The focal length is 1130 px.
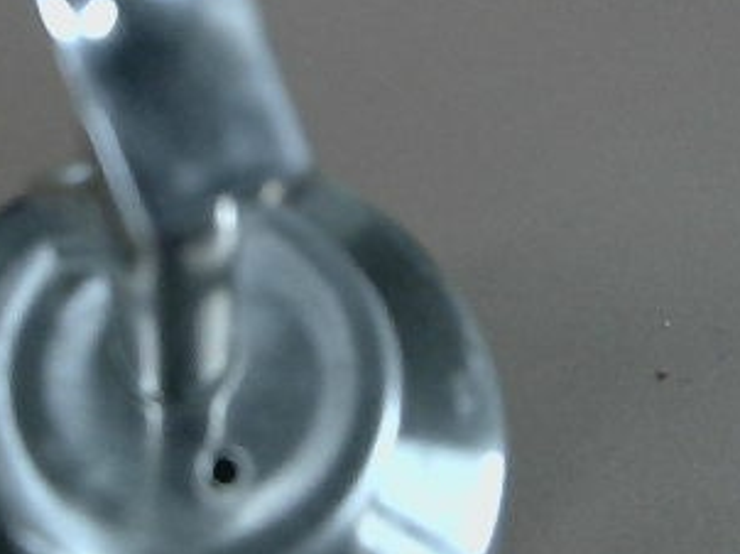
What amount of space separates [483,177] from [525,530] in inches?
3.54

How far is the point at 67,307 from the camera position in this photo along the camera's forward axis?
0.162m

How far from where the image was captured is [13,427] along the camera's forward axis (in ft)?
0.504

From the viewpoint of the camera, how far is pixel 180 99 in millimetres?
133

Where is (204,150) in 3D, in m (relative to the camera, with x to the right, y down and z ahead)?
(-0.020, -0.015, 0.134)

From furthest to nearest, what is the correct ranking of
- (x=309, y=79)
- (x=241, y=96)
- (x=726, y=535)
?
1. (x=309, y=79)
2. (x=726, y=535)
3. (x=241, y=96)

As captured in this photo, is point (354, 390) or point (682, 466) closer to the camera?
point (354, 390)

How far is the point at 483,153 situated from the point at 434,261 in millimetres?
36

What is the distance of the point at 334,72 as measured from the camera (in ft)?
1.013

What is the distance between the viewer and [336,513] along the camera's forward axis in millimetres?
145

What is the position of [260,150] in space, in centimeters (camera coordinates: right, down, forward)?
(-1.3, -1.5, 13.8)

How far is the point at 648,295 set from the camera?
0.940ft

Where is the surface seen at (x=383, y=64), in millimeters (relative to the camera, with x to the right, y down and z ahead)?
(4, -58, 311)

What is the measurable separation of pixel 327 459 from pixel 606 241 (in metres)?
0.162

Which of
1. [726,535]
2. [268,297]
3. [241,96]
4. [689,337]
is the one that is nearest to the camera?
[241,96]

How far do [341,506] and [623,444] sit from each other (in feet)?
0.450

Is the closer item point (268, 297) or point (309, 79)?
point (268, 297)

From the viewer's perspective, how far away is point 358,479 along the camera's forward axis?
0.148 meters

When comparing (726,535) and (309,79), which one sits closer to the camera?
(726,535)

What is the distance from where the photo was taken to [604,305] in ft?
0.933

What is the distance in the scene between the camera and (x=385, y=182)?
0.294m

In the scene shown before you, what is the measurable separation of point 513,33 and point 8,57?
14.1 centimetres

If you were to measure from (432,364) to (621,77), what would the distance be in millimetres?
172
